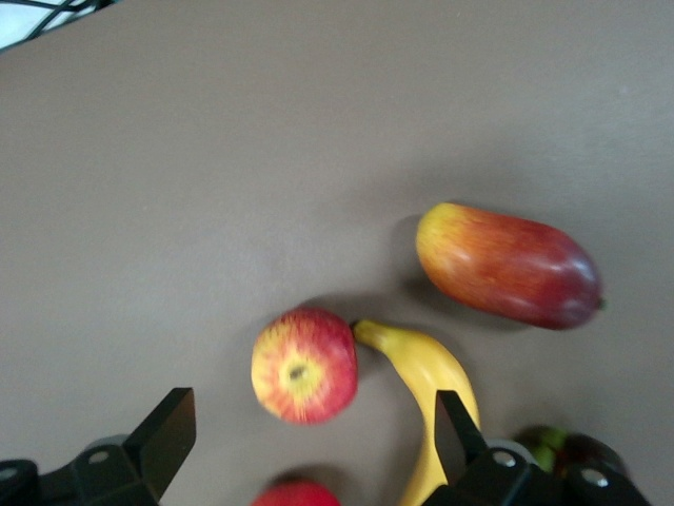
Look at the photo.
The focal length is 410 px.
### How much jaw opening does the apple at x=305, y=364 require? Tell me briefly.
To fit around the apple at x=305, y=364, the fingers should spread 0.063 metres.

